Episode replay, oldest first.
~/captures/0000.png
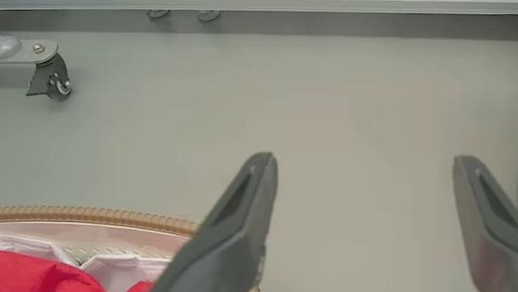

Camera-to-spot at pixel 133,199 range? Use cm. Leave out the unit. 57.7
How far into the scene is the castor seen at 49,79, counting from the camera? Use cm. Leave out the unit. 68.5
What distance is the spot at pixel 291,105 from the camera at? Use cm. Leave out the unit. 62.0
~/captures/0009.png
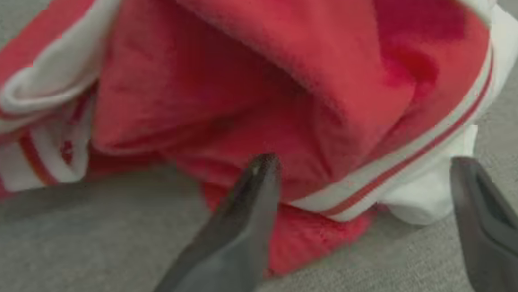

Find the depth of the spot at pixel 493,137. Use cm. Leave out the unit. 20.4
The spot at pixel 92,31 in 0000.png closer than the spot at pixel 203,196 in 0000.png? No.
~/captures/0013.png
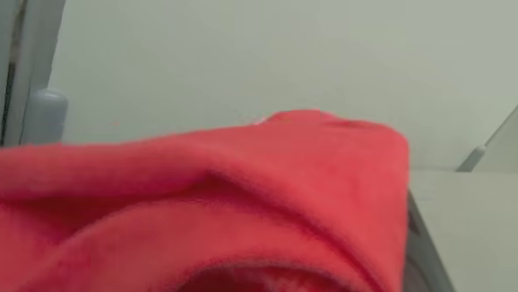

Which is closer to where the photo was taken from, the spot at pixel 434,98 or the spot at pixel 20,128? spot at pixel 20,128
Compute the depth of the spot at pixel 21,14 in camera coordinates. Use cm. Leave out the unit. 55.0
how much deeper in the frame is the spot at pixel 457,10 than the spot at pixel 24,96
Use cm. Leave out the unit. 12.1
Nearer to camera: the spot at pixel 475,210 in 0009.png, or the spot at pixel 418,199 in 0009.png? spot at pixel 475,210 in 0009.png
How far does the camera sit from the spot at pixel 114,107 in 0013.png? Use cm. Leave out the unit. 67.3
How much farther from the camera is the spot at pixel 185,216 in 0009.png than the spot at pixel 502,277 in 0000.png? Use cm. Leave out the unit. 8.3
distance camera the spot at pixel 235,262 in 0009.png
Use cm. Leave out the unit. 8.5
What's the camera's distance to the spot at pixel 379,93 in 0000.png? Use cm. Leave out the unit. 59.9
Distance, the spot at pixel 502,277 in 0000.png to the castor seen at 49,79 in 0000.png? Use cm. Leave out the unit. 70.8
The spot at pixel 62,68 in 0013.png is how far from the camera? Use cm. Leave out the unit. 60.9
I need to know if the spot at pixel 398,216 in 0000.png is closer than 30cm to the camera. No.
